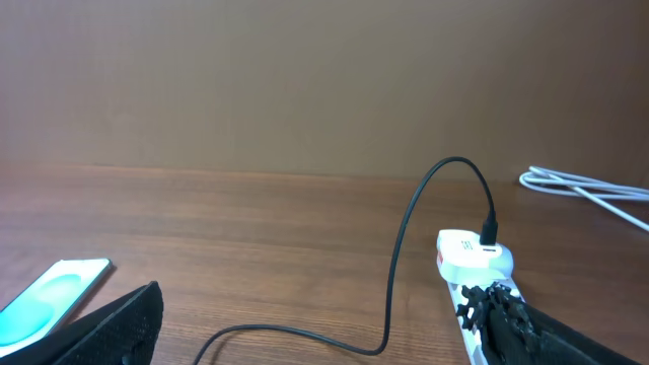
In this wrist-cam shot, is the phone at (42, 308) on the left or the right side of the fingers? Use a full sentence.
In the photo, the phone at (42, 308) is found to the left of the gripper.
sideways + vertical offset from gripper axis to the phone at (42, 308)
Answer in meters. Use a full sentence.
Move the gripper 0.275 m to the left and 0.175 m down.
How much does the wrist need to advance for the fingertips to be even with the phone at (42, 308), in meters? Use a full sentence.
The axial distance from the jaws to the phone at (42, 308) is 0.165 m.
